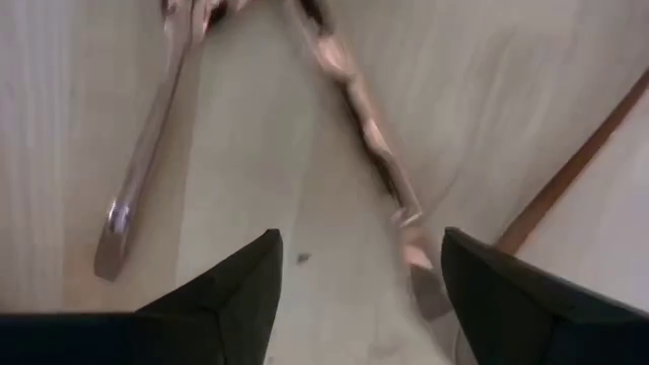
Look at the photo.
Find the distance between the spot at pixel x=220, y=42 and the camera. 126 mm
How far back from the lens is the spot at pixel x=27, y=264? 140 mm
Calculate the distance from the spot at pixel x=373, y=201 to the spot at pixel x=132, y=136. 103 mm
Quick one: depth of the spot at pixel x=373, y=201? 143 mm
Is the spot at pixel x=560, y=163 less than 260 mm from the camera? yes
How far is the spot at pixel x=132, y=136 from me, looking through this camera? 131 mm
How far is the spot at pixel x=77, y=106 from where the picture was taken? 128 mm
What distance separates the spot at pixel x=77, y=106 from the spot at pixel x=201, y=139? 49 mm
